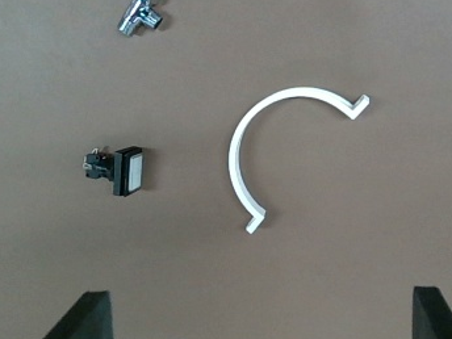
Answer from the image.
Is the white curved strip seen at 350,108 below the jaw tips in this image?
no

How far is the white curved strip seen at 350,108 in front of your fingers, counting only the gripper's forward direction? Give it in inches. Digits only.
15.1

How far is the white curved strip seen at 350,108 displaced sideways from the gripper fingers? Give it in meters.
0.066 right

